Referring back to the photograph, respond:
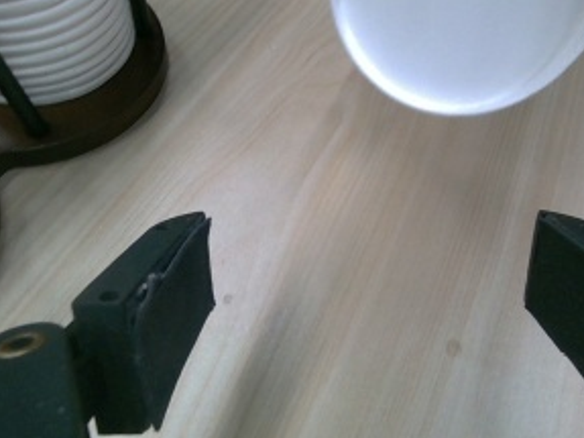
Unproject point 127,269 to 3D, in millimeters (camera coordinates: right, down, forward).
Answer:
(-27, 8, 76)

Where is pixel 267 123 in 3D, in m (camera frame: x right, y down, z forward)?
(-0.011, -0.043, 0.200)

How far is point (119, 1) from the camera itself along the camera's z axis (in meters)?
0.175

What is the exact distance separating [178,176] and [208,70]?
0.196 feet

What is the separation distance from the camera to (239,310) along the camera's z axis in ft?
0.529

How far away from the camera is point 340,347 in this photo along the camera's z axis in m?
0.158

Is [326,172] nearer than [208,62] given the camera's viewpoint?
Yes

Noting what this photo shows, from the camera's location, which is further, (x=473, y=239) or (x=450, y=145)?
(x=450, y=145)

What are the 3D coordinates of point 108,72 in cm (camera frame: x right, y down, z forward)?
(-7.5, -6.0, 18.5)

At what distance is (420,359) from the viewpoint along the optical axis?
0.518 ft

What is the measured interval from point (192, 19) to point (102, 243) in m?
0.125

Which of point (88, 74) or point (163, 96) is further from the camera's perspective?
point (163, 96)

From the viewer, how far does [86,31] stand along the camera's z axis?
16.5 centimetres

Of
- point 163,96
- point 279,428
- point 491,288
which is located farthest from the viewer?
point 163,96

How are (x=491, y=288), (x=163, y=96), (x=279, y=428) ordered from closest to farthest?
(x=279, y=428) < (x=491, y=288) < (x=163, y=96)

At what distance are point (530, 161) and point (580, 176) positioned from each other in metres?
0.026

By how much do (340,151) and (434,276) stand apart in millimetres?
67

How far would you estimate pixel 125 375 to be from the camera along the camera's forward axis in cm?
7.0

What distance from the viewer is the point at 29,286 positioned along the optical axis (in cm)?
15.9

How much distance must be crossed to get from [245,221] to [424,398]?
93mm

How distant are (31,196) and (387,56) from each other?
0.141 meters

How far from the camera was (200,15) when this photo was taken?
227mm

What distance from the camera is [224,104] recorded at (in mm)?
202
